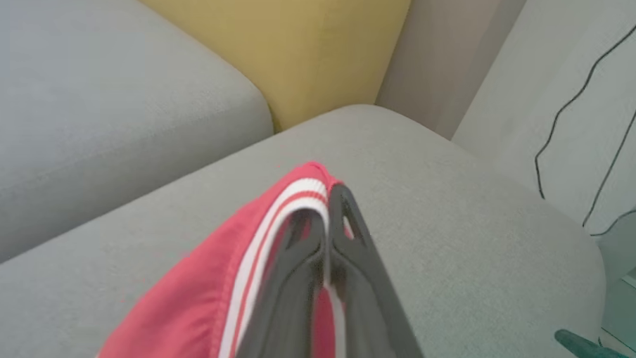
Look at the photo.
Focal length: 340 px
Along the viewing direction, how far away is the surface at 36,41, in inches? 25.2 inches
what depth is the surface at 27,138 at
Give it in inches. 18.8 inches
What is the distance between the surface at 175,94 and the surface at 36,41, measured point to point, in inches? 11.9 inches
From this vantage point, how far off is the surface at 175,94, in inches? 24.6 inches
Tell me how far into the scene the surface at 150,129 sits, measured from the camera. Give it in inches. 22.1 inches
Depth to the surface at 523,61, please. Give it in inches. 35.5 inches
Depth check: is the surface at 13,309 in front of the surface at 396,36 from the camera's point of view? yes
